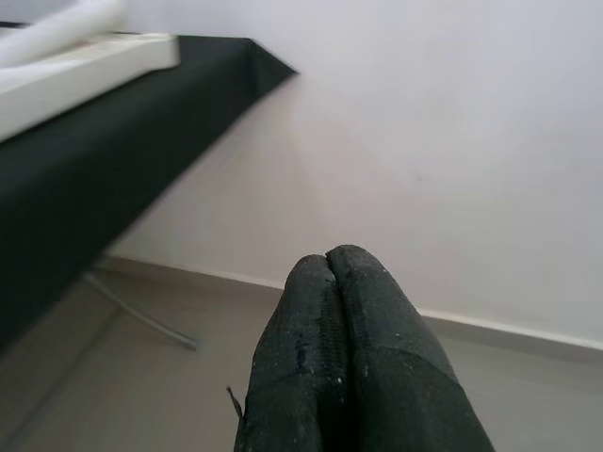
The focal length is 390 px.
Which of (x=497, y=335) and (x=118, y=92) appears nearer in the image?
(x=118, y=92)

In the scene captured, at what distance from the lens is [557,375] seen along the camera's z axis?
85.6cm

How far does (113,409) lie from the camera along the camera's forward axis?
85.6cm

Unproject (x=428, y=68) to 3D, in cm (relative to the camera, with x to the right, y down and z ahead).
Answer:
(19.0, -24.6, 59.3)

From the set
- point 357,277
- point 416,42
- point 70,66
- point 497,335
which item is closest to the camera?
point 357,277

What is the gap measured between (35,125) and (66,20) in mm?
181

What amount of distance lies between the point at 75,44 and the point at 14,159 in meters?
0.236

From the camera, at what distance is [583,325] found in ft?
2.799

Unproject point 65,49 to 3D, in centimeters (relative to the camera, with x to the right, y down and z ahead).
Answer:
(-29.7, -22.3, 47.8)

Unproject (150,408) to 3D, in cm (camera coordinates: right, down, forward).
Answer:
(-34.0, 39.7, 85.1)

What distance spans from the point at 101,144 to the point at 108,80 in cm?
12.1

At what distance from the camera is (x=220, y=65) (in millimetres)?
582

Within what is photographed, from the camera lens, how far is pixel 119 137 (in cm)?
42.2

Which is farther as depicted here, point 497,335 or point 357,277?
point 497,335

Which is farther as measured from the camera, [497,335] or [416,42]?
[497,335]

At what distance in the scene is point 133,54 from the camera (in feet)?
1.629

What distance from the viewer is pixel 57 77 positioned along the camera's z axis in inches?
16.39

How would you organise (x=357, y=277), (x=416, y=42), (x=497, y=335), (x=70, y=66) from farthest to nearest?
1. (x=497, y=335)
2. (x=416, y=42)
3. (x=70, y=66)
4. (x=357, y=277)

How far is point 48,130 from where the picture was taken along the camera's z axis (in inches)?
15.16

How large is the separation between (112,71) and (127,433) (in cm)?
73.3

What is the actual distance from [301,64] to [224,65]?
12.6 centimetres

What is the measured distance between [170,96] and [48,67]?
0.428 ft

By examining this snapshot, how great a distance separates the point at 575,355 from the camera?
884mm
